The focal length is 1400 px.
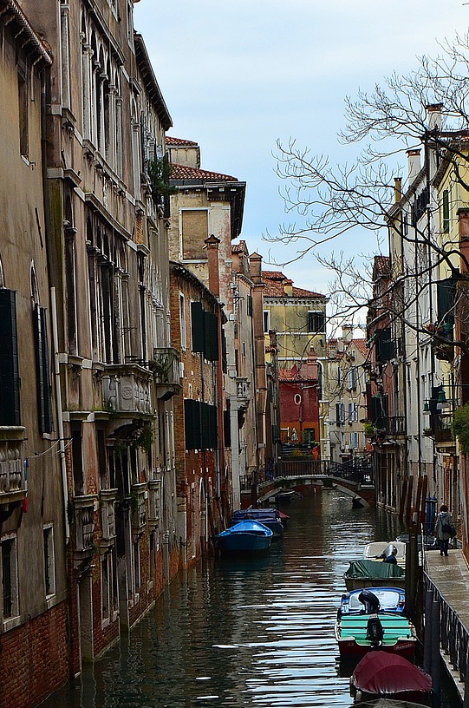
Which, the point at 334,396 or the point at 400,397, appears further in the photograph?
the point at 400,397

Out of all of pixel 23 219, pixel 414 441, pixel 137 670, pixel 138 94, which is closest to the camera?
pixel 23 219

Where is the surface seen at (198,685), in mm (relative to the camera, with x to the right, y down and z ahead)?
(-553, 5036, 21139)

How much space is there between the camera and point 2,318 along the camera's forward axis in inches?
622

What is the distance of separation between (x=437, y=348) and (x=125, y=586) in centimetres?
1208

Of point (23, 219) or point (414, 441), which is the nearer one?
point (23, 219)

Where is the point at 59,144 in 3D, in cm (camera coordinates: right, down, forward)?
(-253, -302, 2042)

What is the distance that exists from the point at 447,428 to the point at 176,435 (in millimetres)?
7296

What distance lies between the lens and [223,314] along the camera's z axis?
53320 mm

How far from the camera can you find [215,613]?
30110 mm

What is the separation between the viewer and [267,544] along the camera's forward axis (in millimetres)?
44730

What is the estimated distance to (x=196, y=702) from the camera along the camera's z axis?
19.7 meters

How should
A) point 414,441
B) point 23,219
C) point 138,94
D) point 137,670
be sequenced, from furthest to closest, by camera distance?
point 414,441, point 138,94, point 137,670, point 23,219

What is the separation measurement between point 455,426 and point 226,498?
28.9 meters

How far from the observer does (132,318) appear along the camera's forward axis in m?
27.5

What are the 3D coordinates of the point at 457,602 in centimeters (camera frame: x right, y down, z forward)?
(377, 420, 2360)

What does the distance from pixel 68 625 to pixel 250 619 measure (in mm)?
9601

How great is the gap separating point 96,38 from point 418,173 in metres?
24.5

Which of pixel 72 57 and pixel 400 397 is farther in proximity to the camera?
pixel 400 397

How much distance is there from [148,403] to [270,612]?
6.51 metres

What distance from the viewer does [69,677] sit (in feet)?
66.6

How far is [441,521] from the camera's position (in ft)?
120

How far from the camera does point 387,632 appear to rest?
2327 centimetres
